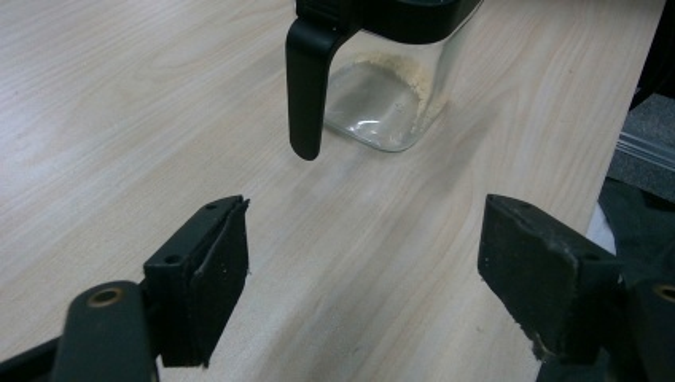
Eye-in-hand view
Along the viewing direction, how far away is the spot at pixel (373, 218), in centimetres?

16.5 centimetres

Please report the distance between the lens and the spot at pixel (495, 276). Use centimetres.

9.0 centimetres

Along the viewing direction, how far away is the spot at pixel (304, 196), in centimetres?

17.1 centimetres

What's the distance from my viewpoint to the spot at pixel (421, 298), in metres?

0.144 metres

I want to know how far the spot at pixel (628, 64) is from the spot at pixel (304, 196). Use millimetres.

245 millimetres

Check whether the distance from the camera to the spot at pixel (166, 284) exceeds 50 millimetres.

Yes

